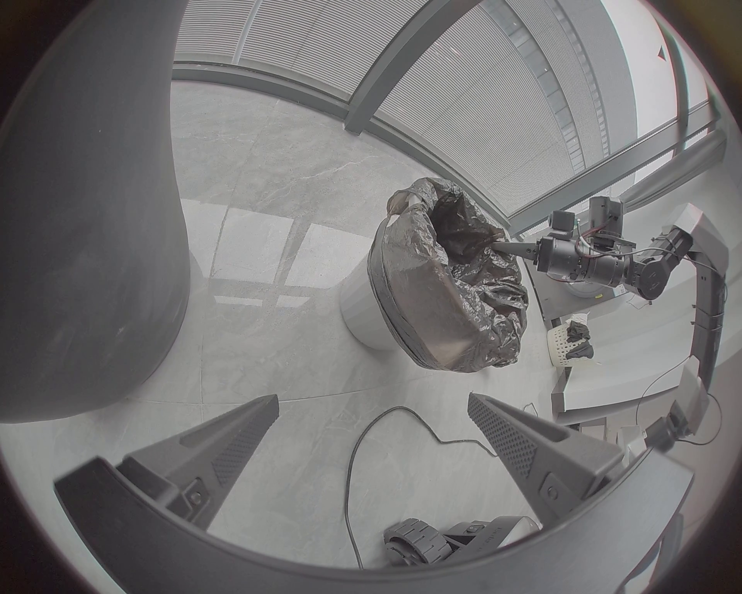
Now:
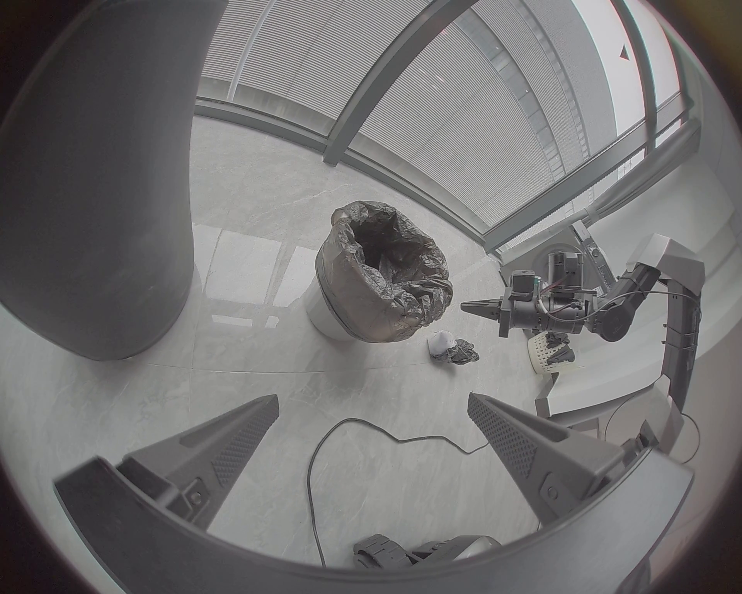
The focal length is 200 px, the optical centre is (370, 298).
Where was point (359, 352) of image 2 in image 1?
[401, 361]
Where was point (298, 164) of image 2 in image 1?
[317, 131]
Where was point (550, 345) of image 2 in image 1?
[570, 339]
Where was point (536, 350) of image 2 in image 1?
[555, 342]
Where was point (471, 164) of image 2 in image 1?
[506, 143]
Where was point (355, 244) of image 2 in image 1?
[438, 244]
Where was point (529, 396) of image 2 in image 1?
[546, 390]
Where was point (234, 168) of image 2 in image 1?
[239, 135]
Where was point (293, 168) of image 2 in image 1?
[311, 135]
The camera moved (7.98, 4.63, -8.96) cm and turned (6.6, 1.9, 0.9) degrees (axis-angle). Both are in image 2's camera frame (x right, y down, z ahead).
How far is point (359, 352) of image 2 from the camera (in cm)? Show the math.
Same point in image 1: (401, 361)
Lens distortion: small
With the camera's turn undone = (401, 361) rotated by (-6.6, -1.9, -0.9) degrees = (397, 387)
Disparity in x = 397 − 359 = 38 px
Pixels from centre = 397 − 370 = 27 px
Depth = (focal length × move right − pixels from centre × move ahead) / disparity = (200 × 7.98 − 27 × (-8.96)) / 38 = (1596 − (-241.92)) / 38 = 1837.92 / 38 = 48.4 cm
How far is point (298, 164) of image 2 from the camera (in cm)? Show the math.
Same point in image 1: (317, 131)
Lens distortion: too large to triangulate
Depth ≈ 65.1 cm
